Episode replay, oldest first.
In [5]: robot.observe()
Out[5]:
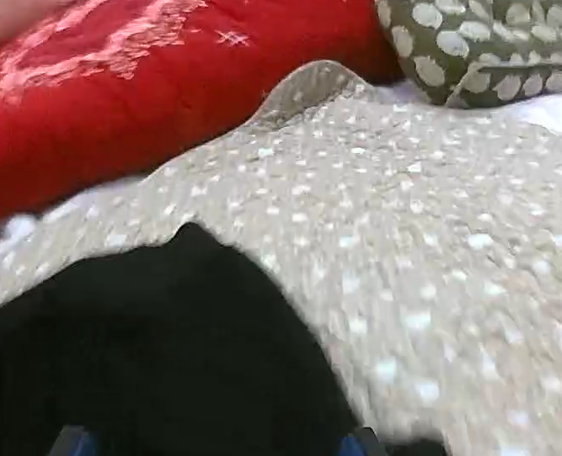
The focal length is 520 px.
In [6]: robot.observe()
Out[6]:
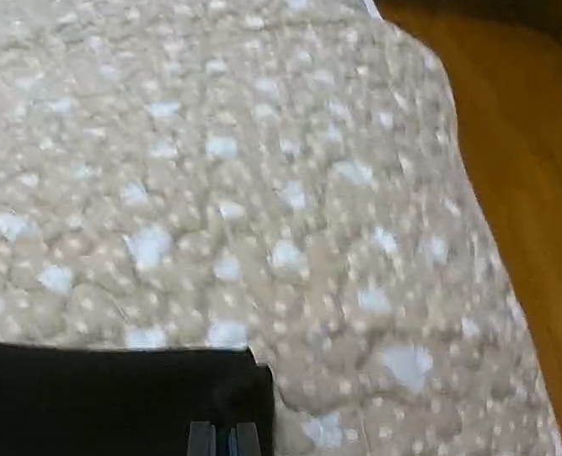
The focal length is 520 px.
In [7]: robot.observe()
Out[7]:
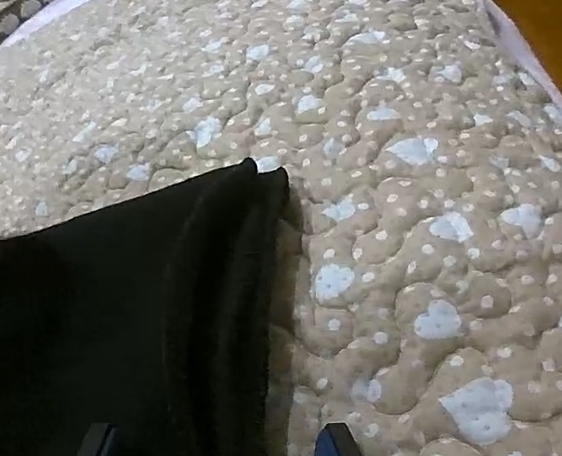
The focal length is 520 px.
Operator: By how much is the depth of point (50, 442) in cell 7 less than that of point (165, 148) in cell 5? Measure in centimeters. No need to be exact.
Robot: 41 centimeters.
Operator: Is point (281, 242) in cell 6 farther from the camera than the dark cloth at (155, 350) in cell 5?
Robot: No.
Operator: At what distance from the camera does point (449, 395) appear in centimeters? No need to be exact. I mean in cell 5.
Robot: 24 centimeters.
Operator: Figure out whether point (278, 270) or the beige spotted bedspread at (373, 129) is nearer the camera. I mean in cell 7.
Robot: Point (278, 270).
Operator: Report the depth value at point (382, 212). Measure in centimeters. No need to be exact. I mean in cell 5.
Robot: 40 centimeters.
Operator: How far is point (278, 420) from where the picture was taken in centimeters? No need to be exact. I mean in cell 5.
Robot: 22 centimeters.
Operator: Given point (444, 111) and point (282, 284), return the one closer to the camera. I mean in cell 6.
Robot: Point (282, 284).
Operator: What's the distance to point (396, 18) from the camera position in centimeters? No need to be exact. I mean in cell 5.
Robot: 60 centimeters.
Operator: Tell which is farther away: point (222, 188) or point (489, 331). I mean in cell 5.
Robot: Point (222, 188).
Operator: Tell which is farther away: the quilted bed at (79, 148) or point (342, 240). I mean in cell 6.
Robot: The quilted bed at (79, 148).
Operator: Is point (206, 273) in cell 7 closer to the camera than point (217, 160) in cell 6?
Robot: Yes.
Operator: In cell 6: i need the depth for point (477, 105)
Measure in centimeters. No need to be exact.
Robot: 152 centimeters.
